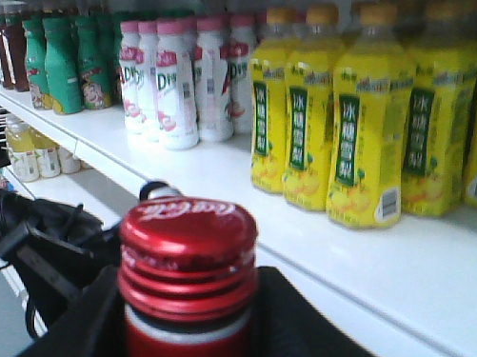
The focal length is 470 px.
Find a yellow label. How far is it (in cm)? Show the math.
Pixel: (442, 95)
Opposite edges: (434, 215), (445, 49)
Span in pixels = √((445 - 434)² + (215 - 49)²) = 166 px
Actual span ≈ 16.0 cm
Depth = focal length · actual span / span in pixels = 470 · 16.0 / 166 = 45.3 cm
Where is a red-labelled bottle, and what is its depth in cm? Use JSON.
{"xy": [188, 273], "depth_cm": 8.6}
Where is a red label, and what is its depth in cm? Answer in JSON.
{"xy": [167, 57], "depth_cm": 70.2}
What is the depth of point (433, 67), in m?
0.422
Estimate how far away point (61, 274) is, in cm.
28.2
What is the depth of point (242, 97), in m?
0.772
